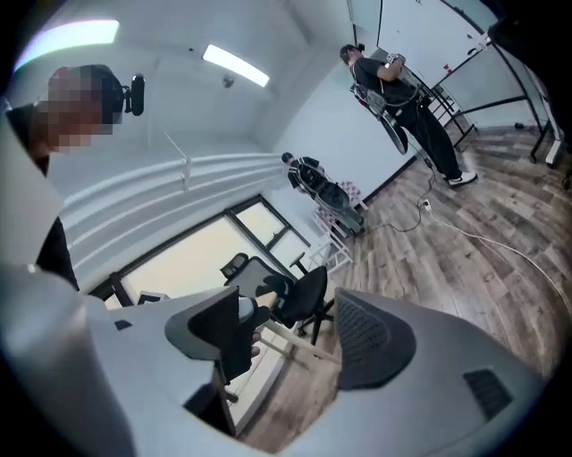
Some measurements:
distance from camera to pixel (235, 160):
1.62 m
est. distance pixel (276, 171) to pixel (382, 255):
2.70 m
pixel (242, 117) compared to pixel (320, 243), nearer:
pixel (320, 243)
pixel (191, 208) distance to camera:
1.41 m
